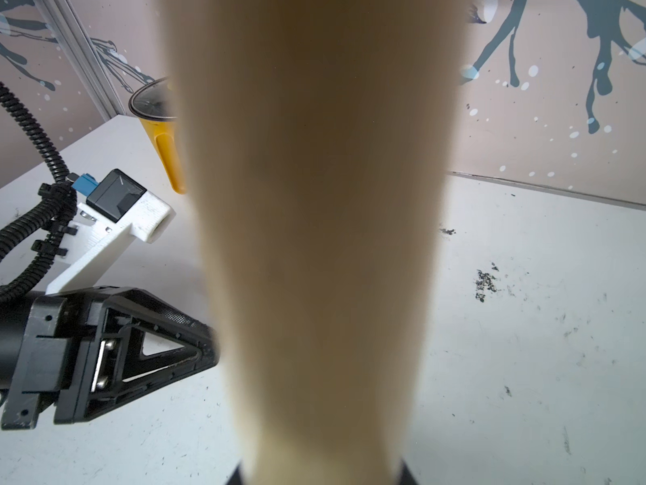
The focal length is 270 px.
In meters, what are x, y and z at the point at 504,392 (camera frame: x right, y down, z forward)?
(0.189, 0.145, 0.285)

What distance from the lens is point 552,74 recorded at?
40.5cm

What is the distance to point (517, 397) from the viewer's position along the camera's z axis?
0.282m

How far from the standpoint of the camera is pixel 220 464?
0.249 meters

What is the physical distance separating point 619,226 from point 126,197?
2.119 feet

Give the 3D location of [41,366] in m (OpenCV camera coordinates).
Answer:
(-0.153, 0.062, 0.146)

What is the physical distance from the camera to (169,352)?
0.206 metres

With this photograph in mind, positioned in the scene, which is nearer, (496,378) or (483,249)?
(496,378)

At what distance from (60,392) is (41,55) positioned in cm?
73.2

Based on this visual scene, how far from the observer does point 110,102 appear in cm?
67.5

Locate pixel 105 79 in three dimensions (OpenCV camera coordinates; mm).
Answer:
(-521, -365, 643)

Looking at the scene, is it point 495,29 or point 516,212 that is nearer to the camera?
point 495,29

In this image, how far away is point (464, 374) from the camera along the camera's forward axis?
296 millimetres

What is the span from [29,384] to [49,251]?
7.9cm

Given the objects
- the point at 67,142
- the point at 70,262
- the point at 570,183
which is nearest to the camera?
the point at 70,262

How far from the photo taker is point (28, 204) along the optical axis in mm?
466

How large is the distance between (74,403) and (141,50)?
2.214 ft

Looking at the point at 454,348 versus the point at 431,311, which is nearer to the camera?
the point at 454,348

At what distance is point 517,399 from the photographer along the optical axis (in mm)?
281

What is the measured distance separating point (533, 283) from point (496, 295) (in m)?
0.058

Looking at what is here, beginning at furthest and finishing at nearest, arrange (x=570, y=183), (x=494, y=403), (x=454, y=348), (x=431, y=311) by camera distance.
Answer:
(x=570, y=183) → (x=431, y=311) → (x=454, y=348) → (x=494, y=403)

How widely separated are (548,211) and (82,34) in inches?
38.46

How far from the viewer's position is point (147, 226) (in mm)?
195
